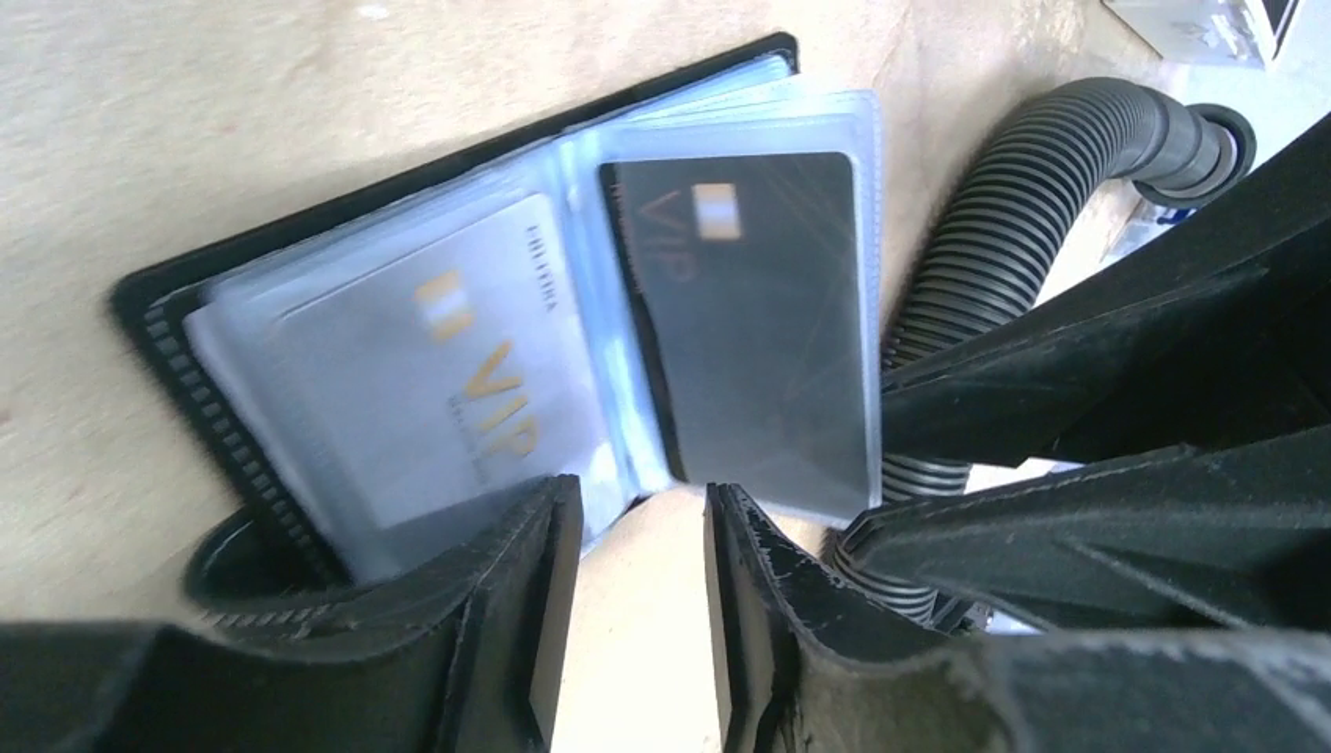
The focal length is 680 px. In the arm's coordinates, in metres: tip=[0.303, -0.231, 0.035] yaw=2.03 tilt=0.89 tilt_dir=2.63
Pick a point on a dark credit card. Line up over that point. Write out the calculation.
Dark credit card: pixel (732, 223)
Spot straight below the gripper: (592, 465)
Offset right in the picture ≈ 0.016 m
Offset up in the picture ≈ 0.057 m
Picture right, in the arm's axes = (cos(yaw), sin(yaw)) = (cos(2.03), sin(2.03)) = (-0.443, 0.896)
Picture up, in the arm's axes = (-sin(yaw), cos(yaw)) = (-0.896, -0.443)
Move = offset right × picture right + offset up × picture up = 0.016 × (-0.443, 0.896) + 0.057 × (-0.896, -0.443) = (-0.058, -0.011) m
Target = tip + move = (0.303, -0.231) + (-0.058, -0.011) = (0.245, -0.242) m
Length of the move = √((-0.058)² + (-0.011)²) = 0.059 m
Lined up already (within 0.02 m)? 0.059 ≥ 0.02, so no
